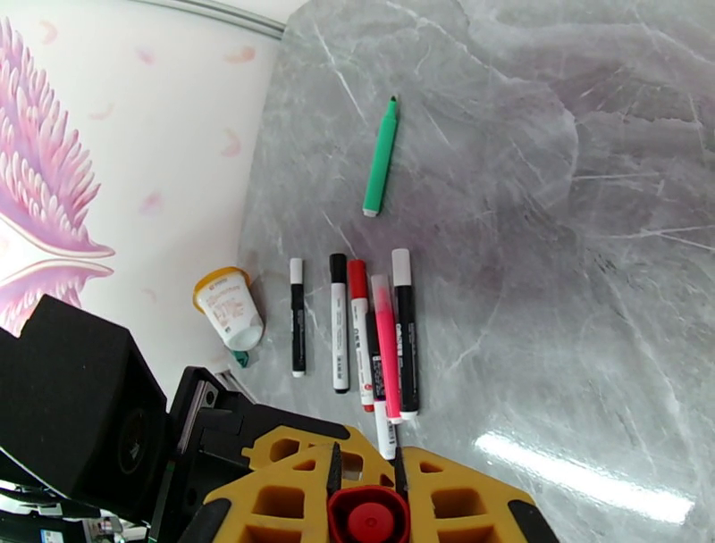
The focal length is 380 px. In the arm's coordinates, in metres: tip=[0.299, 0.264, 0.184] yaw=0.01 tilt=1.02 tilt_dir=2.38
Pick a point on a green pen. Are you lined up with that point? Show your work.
Green pen: at (388, 127)
Going straight down, the gripper lands at: (375, 461)
Gap right in the picture: about -0.156 m (measured in the arm's xy plane; from this camera angle, the point appears right of the landing spot)
Gap up in the picture: about 0.228 m
Picture right, in the arm's axes = (cos(yaw), sin(yaw)) = (cos(0.01), sin(0.01)) = (1.000, 0.010)
Picture up, in the arm's axes = (-sin(yaw), cos(yaw)) = (-0.010, 1.000)
Move = gap right * picture right + gap up * picture up = -0.156 * (1.000, 0.010) + 0.228 * (-0.010, 1.000) = (-0.158, 0.226) m
New position = tip + move = (0.299, 0.264) + (-0.158, 0.226) = (0.141, 0.490) m
Length of the move = sqrt((-0.158)^2 + 0.226^2) = 0.276 m
Lined up (within 0.02 m)? 0.276 >= 0.02, so no
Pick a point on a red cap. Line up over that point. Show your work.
Red cap: at (356, 266)
Going straight down, the gripper lands at: (375, 461)
Gap right in the picture: about -0.209 m
Gap up in the picture: about 0.099 m
Picture right, in the arm's axes = (cos(yaw), sin(yaw)) = (cos(0.01), sin(0.01)) = (1.000, 0.010)
Picture up, in the arm's axes = (-sin(yaw), cos(yaw)) = (-0.010, 1.000)
Move = gap right * picture right + gap up * picture up = -0.209 * (1.000, 0.010) + 0.099 * (-0.010, 1.000) = (-0.210, 0.097) m
New position = tip + move = (0.299, 0.264) + (-0.210, 0.097) = (0.089, 0.361) m
Length of the move = sqrt((-0.210)^2 + 0.097^2) = 0.231 m
Lined up to begin with (within 0.02 m)? 0.231 >= 0.02, so no
